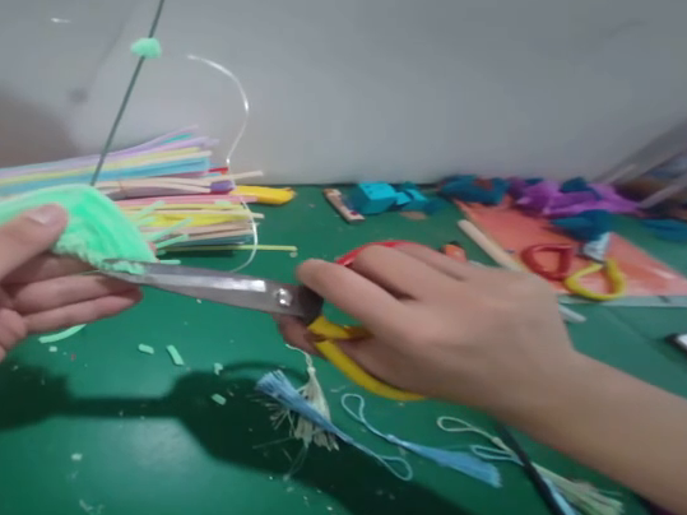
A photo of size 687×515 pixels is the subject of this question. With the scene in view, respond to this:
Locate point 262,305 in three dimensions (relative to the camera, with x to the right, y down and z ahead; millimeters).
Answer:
(-33, 29, 192)

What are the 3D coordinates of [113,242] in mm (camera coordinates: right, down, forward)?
(-88, -8, 150)

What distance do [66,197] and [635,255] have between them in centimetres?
75.6

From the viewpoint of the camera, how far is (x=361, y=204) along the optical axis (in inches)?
23.81

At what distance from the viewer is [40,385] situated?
9.30 inches

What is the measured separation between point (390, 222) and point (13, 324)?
0.530m

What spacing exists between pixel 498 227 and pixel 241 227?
1.296 ft

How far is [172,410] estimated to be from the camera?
10.96 inches

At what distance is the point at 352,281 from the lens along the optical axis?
7.82 inches

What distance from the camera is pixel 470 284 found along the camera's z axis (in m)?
0.208

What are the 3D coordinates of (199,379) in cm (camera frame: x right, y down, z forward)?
(-10.2, 12.8, 30.8)

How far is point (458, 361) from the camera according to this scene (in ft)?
0.657

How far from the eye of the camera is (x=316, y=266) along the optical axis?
20.5 centimetres

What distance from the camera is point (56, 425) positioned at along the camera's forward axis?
226 millimetres

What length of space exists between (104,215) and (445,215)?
577mm

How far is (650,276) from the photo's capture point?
28.74 inches
